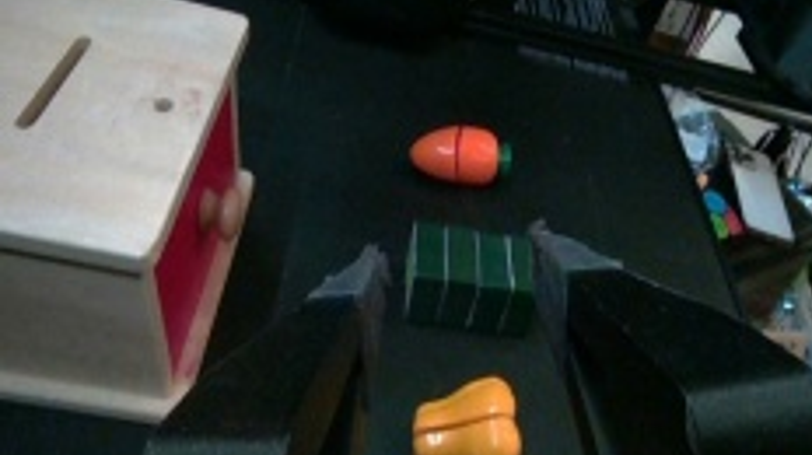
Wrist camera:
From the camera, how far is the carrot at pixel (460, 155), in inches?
16.4
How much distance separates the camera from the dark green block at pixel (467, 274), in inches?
13.3
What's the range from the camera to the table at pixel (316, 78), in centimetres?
47.2
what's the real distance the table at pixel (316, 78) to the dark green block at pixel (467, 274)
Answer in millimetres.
213
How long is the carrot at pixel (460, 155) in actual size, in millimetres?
78
